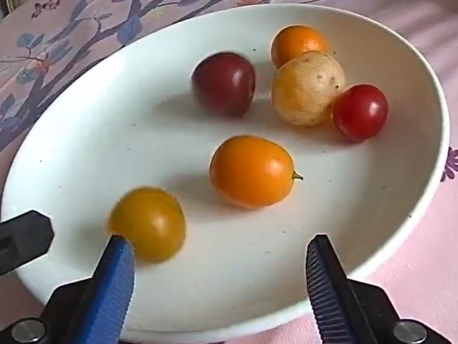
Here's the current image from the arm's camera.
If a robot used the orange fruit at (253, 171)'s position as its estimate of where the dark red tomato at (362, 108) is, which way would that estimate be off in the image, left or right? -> left
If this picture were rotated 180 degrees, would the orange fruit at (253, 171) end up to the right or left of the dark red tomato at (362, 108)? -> right
